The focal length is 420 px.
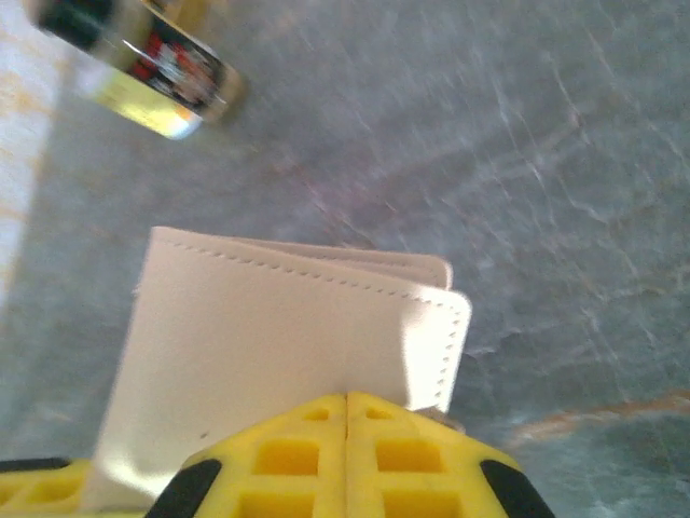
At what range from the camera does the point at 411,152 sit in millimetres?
184

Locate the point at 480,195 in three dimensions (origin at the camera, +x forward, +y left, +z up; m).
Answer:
(0.161, -0.050, 0.023)

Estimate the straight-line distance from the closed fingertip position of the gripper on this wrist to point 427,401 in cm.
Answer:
1.7

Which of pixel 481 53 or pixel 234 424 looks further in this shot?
pixel 481 53

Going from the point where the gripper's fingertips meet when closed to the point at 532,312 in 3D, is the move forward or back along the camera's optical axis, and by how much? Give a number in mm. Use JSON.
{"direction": "forward", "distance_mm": 48}

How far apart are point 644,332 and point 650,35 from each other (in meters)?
0.098

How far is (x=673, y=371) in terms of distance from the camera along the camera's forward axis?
0.116 metres

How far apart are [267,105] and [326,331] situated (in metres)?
0.197

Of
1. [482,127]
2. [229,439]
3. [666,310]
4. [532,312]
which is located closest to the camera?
[229,439]

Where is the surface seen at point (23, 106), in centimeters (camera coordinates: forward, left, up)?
(53.4, 41.8, 19.1)

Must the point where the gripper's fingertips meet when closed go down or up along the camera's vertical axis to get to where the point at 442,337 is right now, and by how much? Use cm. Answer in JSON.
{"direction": "up", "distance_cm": 1.7}

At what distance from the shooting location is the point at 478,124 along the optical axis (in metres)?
0.168

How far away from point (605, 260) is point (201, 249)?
0.120 metres

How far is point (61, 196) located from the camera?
422 mm

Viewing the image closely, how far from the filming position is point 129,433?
0.088 metres

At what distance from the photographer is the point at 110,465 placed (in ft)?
0.291

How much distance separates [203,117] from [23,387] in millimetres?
306

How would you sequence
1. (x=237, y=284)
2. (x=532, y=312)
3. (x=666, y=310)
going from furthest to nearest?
(x=532, y=312), (x=666, y=310), (x=237, y=284)

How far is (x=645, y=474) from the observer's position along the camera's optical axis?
0.379ft

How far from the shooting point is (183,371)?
8.9 centimetres

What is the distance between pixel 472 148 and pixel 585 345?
0.274ft

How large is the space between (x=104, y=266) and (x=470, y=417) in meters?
0.307

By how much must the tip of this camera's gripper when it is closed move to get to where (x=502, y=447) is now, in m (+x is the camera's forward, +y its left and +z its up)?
(0.044, -0.050, -0.028)

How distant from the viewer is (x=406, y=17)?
202 millimetres

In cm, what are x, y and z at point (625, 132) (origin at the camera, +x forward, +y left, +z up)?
(13.6, -9.0, 4.0)

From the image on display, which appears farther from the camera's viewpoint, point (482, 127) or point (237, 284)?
point (482, 127)

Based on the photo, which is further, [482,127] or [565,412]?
[482,127]
